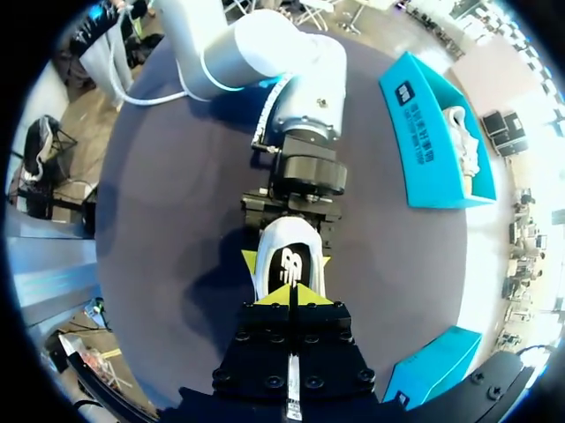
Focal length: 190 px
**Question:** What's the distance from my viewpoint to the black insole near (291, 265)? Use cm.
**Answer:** 23.5 centimetres

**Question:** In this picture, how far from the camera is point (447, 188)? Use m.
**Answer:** 0.247 metres

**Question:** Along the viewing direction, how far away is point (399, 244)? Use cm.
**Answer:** 33.3 centimetres

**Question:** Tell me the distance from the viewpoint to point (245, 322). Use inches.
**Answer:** 3.0 inches

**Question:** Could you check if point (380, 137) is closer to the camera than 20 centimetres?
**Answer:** No

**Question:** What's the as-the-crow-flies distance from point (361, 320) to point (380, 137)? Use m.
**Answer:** 0.379 metres

